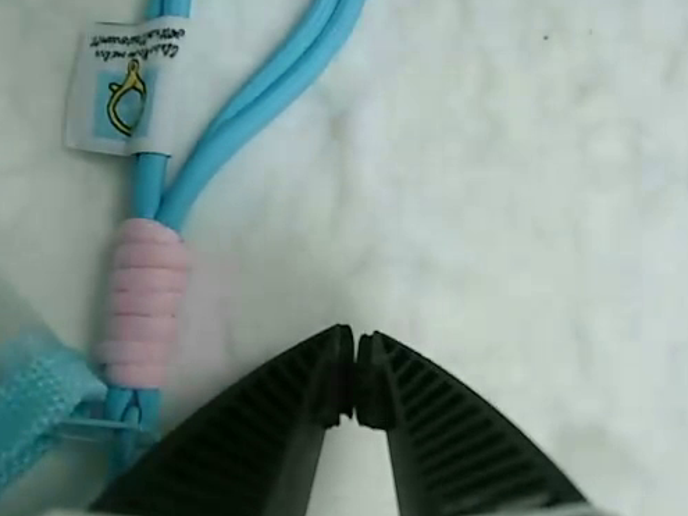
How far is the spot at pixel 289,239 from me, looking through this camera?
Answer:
The range from the camera to the spot at pixel 289,239 is 161 millimeters.
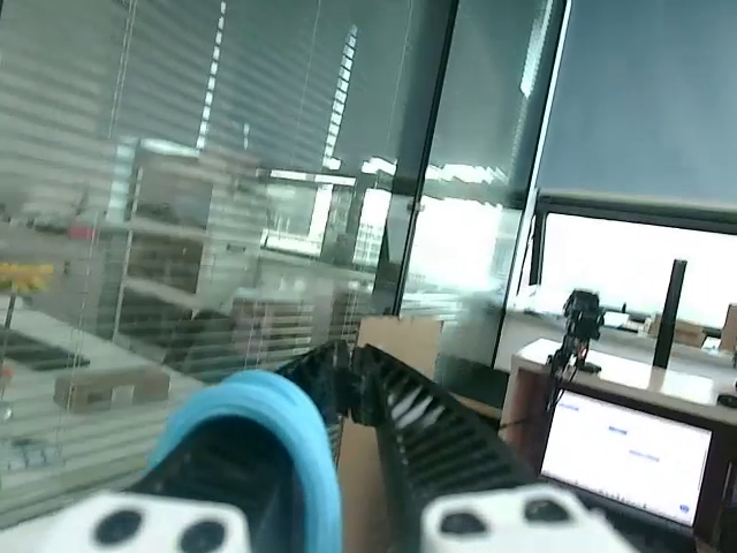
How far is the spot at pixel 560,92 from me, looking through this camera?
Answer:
The range from the camera to the spot at pixel 560,92 is 1821 millimeters.
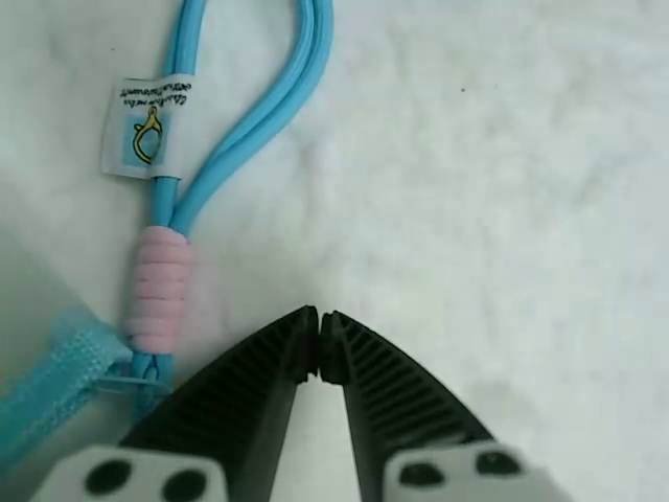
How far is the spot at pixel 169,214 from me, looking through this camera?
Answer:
The range from the camera to the spot at pixel 169,214 is 162 millimeters.
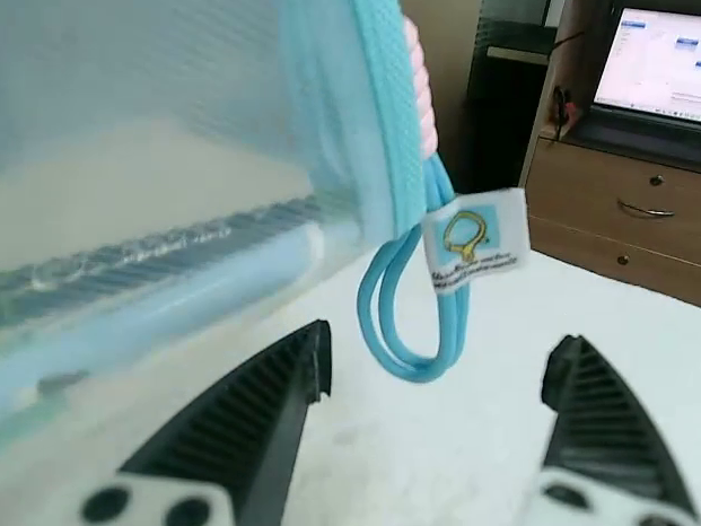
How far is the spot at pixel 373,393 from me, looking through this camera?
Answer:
The range from the camera to the spot at pixel 373,393 is 336 millimeters.
